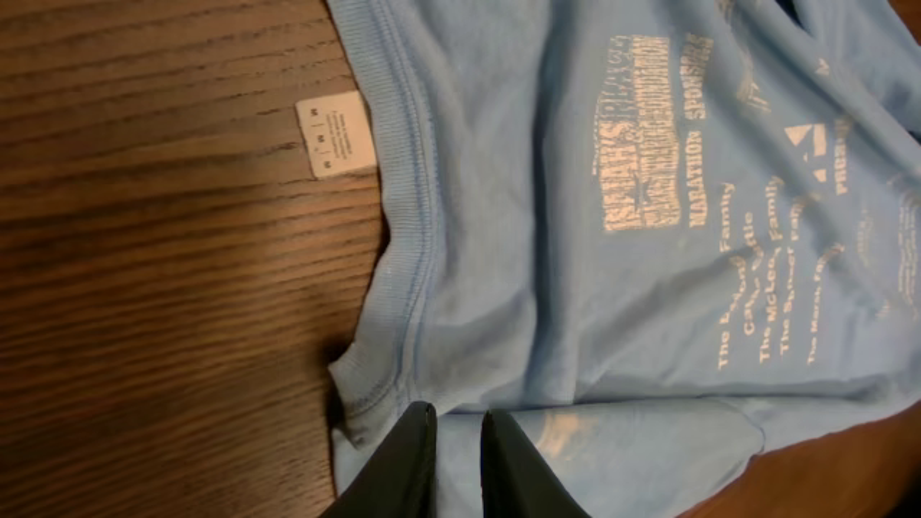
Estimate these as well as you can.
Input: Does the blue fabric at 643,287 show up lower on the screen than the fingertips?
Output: no
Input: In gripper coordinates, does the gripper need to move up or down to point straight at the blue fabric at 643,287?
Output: down
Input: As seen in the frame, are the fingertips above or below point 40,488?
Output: above
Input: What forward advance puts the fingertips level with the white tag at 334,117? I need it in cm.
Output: 9 cm
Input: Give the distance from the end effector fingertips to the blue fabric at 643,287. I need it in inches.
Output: 6 in
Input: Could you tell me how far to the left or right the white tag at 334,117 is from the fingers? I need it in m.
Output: left: 0.04 m
